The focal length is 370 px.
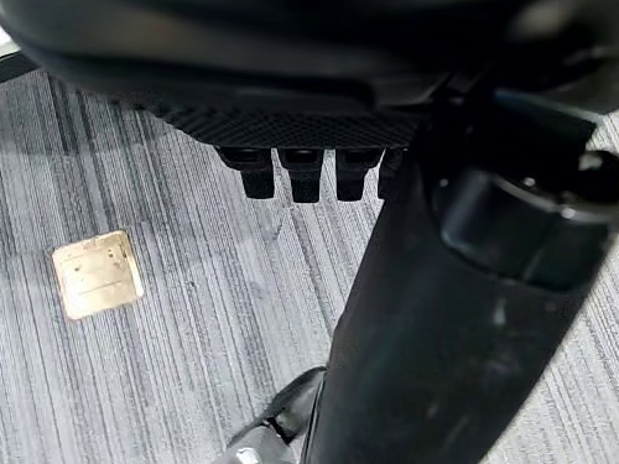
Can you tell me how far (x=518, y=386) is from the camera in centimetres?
5.8

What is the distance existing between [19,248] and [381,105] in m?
0.74

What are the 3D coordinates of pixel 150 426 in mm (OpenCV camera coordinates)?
(-236, 291, 575)

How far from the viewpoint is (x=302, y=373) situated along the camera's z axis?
0.58 meters

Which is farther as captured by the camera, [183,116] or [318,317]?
[318,317]

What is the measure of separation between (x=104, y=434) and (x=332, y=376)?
638 millimetres

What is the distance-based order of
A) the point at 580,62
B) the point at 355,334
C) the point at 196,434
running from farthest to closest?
1. the point at 196,434
2. the point at 355,334
3. the point at 580,62

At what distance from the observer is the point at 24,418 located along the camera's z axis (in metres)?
0.58

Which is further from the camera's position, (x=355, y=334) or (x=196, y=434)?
(x=196, y=434)

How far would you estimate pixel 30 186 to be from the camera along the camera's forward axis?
0.66 m

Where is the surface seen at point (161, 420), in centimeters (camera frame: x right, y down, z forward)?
(-22.0, 28.3, 57.6)

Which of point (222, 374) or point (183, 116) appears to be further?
point (222, 374)

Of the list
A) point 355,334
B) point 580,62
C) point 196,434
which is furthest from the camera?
point 196,434

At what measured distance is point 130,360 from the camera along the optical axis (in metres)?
0.60

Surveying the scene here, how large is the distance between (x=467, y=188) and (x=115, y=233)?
67.1 cm

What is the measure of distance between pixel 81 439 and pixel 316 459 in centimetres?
63.9

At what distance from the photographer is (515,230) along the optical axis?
0.05 m

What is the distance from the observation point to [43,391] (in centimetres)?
58.9

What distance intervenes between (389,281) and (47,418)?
707mm

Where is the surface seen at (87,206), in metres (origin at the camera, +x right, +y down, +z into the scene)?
(-0.359, -0.041, 0.648)

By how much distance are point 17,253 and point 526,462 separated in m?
0.86

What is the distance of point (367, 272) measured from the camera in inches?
2.74

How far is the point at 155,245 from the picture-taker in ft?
2.07
